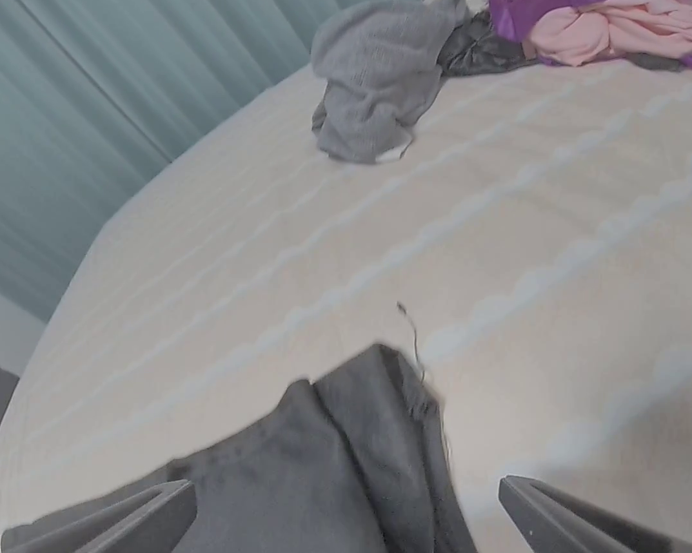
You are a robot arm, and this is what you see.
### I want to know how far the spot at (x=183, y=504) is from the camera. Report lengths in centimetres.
I'd say 7 centimetres.

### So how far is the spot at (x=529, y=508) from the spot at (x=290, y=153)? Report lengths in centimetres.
About 48 centimetres apart.

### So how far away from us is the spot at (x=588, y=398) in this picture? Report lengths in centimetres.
Approximately 12 centimetres.

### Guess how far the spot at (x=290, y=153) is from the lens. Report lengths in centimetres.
It's 47 centimetres away.

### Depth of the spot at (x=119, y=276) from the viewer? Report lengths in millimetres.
The camera is 573 millimetres from the spot at (x=119, y=276).

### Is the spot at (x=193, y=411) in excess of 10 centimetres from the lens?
yes

